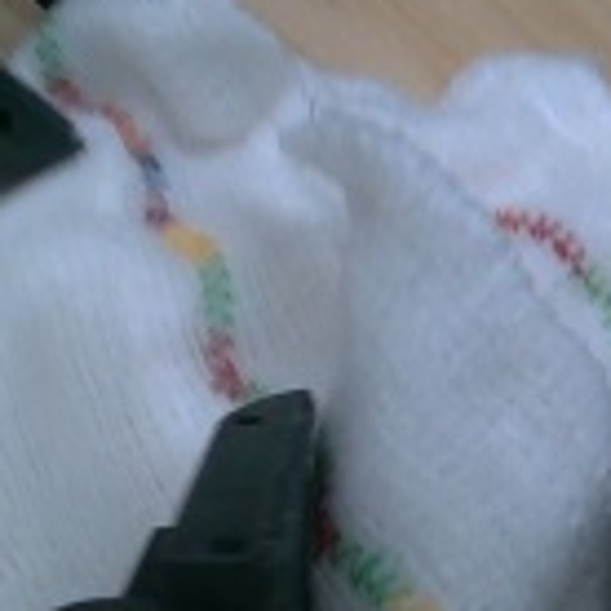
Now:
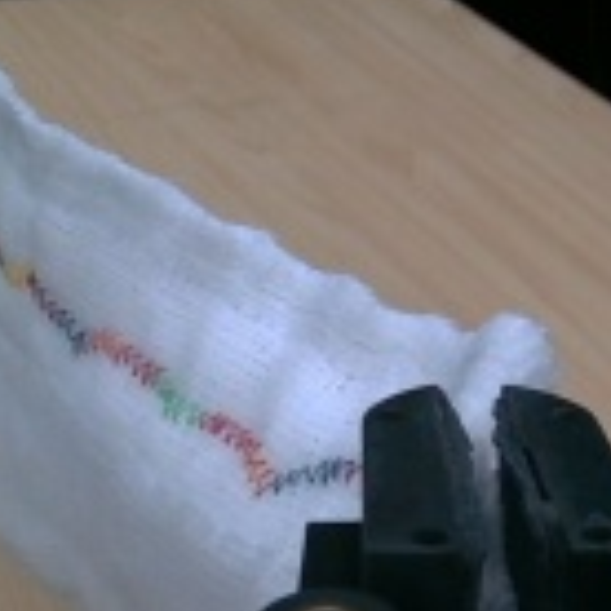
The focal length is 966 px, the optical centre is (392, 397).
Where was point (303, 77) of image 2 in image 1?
out of view
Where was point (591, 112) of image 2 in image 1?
out of view
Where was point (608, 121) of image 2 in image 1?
out of view
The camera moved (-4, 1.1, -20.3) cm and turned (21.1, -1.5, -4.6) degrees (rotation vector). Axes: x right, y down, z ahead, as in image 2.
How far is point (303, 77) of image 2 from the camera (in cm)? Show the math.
In image 1: out of view, so can't triangulate
Depth ≈ 56.8 cm
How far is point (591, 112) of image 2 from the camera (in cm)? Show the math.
In image 1: out of view, so can't triangulate
Depth ≈ 60.4 cm
